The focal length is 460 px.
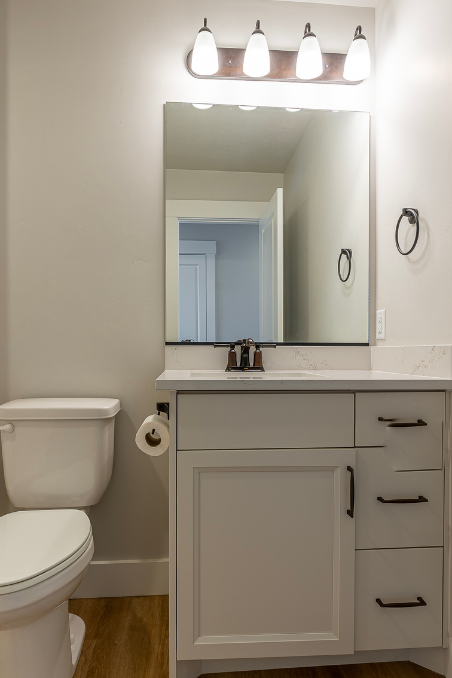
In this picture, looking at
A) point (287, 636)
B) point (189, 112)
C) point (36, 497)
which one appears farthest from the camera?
point (189, 112)

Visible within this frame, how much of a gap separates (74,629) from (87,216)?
1.50m

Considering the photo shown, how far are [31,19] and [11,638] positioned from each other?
214cm

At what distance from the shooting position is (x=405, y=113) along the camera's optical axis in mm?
1696

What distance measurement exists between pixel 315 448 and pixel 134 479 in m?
0.88

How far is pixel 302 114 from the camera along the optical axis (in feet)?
6.40

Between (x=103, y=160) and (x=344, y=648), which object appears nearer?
(x=344, y=648)

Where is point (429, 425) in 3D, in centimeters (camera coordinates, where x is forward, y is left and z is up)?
(136, -60, -26)

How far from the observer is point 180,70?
1895 mm

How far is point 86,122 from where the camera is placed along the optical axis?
1.86 meters

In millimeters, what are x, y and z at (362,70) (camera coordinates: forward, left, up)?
(1878, -539, 1060)

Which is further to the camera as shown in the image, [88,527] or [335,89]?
[335,89]

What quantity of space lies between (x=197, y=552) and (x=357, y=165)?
1.62 m

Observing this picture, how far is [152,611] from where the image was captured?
1714 millimetres

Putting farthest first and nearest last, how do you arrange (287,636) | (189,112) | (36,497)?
(189,112), (36,497), (287,636)

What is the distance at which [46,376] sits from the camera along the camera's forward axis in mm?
1833

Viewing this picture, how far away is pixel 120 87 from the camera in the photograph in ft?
6.14

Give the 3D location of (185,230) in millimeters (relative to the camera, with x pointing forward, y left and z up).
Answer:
(1881, 165, 434)

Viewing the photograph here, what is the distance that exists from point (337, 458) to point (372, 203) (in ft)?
3.82

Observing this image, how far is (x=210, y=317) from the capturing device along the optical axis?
1891 millimetres

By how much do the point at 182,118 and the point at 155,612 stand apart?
1.92 metres

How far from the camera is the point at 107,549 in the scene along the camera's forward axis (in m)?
1.84
